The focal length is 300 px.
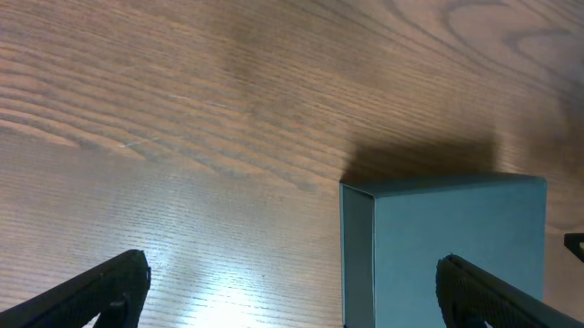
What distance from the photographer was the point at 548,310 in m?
0.061

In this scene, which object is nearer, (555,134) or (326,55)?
(326,55)

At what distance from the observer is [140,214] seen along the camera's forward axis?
30.0cm

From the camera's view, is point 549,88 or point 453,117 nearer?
point 453,117

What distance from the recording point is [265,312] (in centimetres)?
33.8

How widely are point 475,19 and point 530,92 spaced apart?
13.0 centimetres

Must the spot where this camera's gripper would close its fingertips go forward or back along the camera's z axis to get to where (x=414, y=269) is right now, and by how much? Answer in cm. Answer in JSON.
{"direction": "forward", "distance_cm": 18.7}

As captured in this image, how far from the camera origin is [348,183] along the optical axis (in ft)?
1.143

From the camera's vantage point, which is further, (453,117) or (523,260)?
(453,117)

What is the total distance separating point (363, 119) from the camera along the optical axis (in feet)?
1.144

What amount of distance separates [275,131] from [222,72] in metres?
0.083

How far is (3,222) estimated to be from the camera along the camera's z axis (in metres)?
0.273

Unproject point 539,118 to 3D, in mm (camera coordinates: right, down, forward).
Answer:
(343, -64, 410)

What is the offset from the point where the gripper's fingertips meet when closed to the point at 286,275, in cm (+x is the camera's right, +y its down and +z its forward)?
(-0.9, 9.4, 24.5)

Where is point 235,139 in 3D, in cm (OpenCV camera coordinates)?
(-6.2, -2.6, 31.6)

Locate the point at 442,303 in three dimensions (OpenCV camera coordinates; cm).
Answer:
(4.7, 4.4, 9.3)

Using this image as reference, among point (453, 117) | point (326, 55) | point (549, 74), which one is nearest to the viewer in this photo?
point (326, 55)

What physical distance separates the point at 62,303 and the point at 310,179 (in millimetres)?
285

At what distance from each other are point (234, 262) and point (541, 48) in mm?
491

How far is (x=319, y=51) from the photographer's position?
0.330 metres

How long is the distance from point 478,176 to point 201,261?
0.328 m

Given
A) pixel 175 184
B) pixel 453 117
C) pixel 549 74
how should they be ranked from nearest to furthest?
1. pixel 175 184
2. pixel 453 117
3. pixel 549 74

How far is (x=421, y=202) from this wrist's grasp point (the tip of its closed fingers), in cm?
21.9

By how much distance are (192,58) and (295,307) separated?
29.8cm

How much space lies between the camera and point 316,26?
32.8cm

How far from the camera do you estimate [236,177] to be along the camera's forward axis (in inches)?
12.57

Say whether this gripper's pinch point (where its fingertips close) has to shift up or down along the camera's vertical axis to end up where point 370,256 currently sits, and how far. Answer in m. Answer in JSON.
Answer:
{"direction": "down", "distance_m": 0.052}
